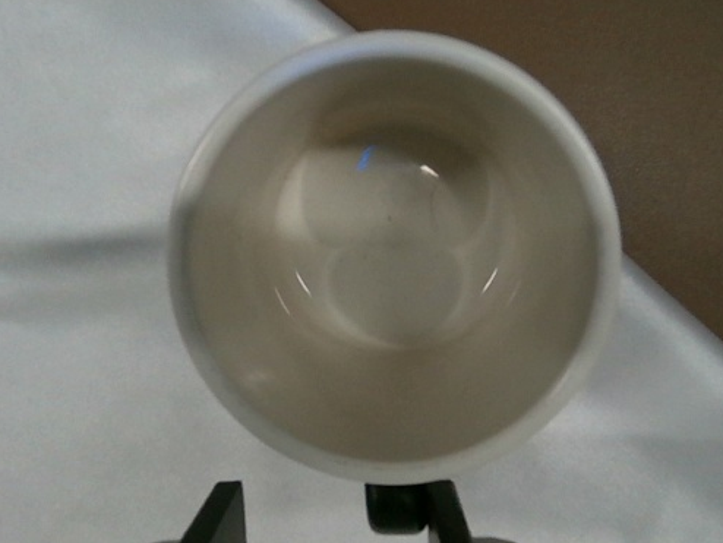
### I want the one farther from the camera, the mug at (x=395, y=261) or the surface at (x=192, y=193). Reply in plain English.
The mug at (x=395, y=261).

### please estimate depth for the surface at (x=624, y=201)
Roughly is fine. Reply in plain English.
I'd say 0.22 m.

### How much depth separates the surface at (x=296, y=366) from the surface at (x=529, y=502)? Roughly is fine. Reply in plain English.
Looks like 0.06 m.

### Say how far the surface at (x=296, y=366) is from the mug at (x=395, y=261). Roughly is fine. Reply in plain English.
I'd say 0.05 m.

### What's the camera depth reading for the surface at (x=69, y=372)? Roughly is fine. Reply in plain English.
Depth: 0.23 m.

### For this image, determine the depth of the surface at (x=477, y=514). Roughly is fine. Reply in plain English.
Maybe 0.23 m.

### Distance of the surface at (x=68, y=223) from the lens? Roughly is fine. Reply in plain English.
0.23 m.

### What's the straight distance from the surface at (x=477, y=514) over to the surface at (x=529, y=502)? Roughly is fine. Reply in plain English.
Around 0.02 m, point to point.

